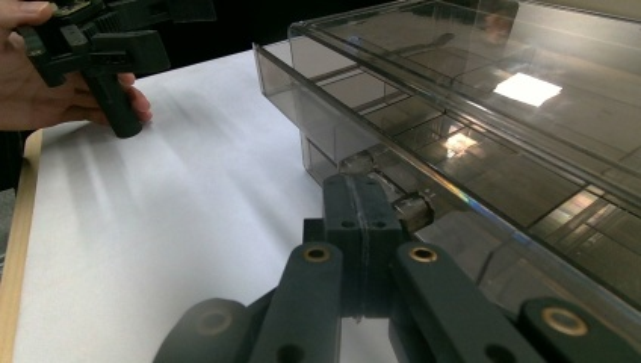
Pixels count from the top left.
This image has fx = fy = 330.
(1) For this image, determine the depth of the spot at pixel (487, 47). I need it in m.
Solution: 0.24 m
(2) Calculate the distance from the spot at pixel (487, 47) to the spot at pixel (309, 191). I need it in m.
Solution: 0.17 m
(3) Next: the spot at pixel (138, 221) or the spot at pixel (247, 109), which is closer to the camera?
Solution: the spot at pixel (138, 221)
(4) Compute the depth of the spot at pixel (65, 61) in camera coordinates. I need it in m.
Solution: 0.20 m
